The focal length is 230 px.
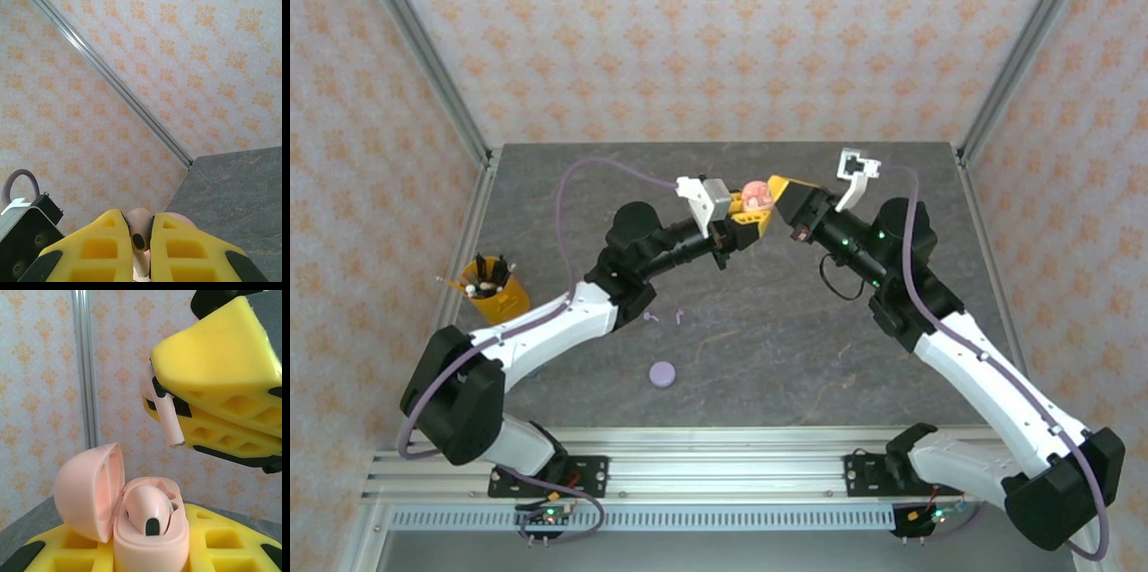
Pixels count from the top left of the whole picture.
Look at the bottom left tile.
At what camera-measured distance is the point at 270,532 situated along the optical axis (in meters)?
0.540

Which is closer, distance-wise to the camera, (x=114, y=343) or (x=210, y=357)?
(x=210, y=357)

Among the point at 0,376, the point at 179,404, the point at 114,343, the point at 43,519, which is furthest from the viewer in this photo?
the point at 114,343

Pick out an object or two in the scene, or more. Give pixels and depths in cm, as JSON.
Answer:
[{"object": "pale pink charging case", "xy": [150, 553], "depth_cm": 5.2}]

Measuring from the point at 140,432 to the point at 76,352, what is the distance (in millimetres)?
317

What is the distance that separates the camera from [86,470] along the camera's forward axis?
0.199 feet

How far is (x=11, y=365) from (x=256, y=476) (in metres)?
0.679

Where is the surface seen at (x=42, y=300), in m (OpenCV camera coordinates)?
(-0.248, -0.328, 0.584)

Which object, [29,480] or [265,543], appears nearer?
[265,543]

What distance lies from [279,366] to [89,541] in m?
0.074

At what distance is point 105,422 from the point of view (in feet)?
2.583

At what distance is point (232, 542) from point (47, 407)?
0.653 metres

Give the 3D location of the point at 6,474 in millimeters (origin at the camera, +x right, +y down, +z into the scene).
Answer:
(-322, 105, 561)

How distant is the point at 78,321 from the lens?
2.254 ft

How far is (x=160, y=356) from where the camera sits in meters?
0.073

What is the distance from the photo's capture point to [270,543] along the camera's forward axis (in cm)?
6.0

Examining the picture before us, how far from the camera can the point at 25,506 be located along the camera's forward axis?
0.619m

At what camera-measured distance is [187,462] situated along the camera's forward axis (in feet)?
2.289
